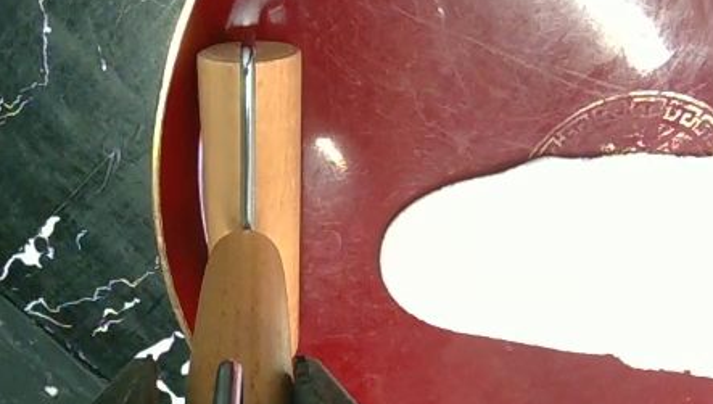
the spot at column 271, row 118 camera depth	0.200 metres.
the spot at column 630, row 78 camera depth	0.230 metres.
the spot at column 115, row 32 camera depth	0.222 metres.
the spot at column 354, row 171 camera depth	0.239 metres.
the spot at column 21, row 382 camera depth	0.280 metres.
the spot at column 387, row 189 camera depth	0.243 metres.
